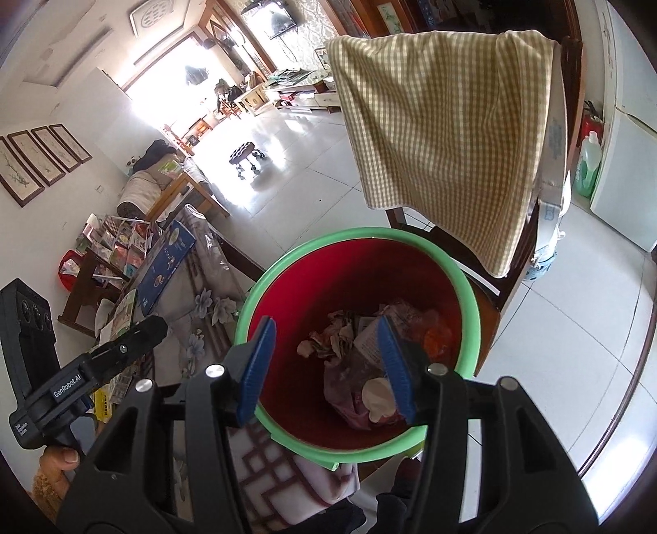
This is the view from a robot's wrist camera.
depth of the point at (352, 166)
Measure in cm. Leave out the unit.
169.9
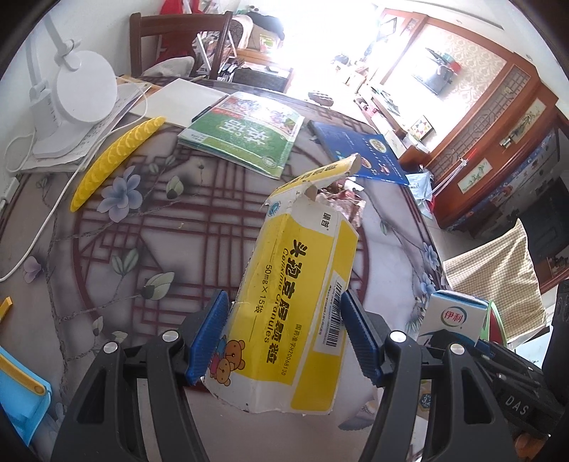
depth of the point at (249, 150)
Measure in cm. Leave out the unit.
33.2
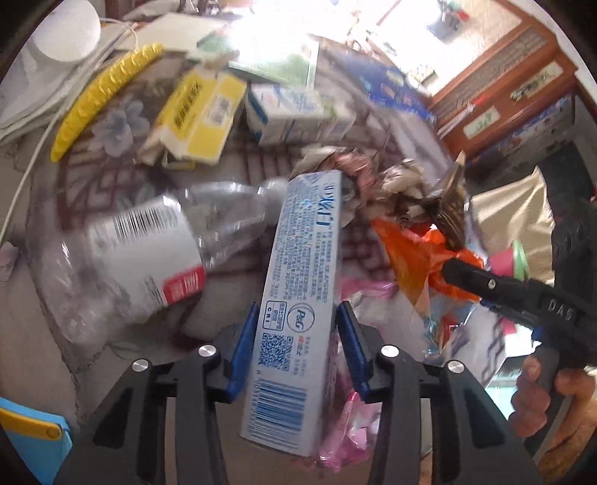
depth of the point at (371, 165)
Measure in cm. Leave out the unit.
15.6
